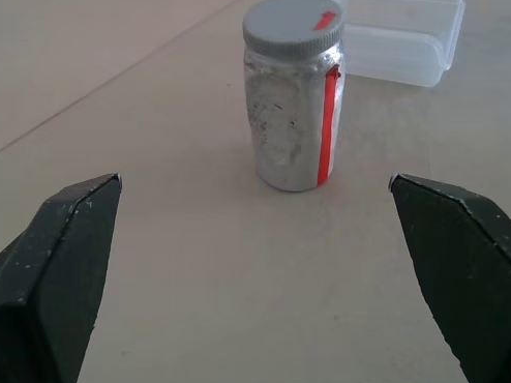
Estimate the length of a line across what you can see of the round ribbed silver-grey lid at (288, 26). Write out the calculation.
Actual size: about 4.9 cm
Edge pixels: (243, 26), (342, 26)
Size in the image = 342 - 243 = 99 px
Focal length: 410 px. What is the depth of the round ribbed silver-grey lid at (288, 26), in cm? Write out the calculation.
Depth = focal length * actual size / size in the image = 410 * 4.9 / 99 = 20.3 cm
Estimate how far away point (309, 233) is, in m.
0.26
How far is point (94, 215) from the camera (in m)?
0.08
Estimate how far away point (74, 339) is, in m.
0.07
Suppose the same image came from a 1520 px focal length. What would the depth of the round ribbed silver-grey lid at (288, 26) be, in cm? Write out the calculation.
Depth = focal length * actual size / size in the image = 1520 * 4.9 / 99 = 75.2 cm
